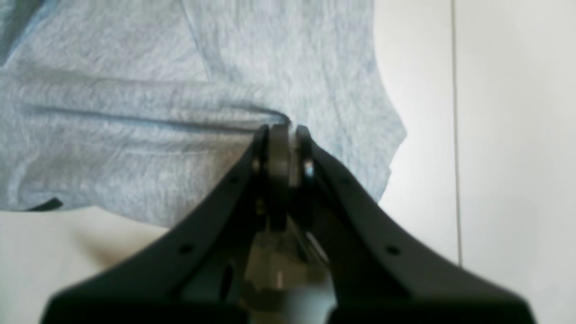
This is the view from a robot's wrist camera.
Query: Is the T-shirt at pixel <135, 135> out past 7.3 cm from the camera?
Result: yep
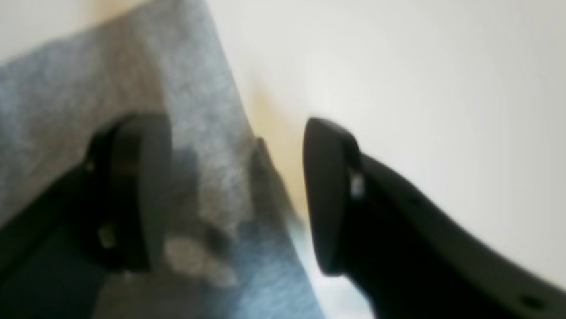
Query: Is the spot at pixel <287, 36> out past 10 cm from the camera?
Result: yep
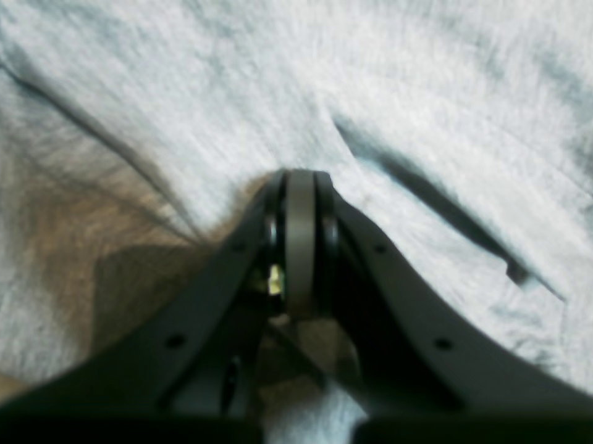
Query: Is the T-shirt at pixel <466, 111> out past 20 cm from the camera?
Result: nope
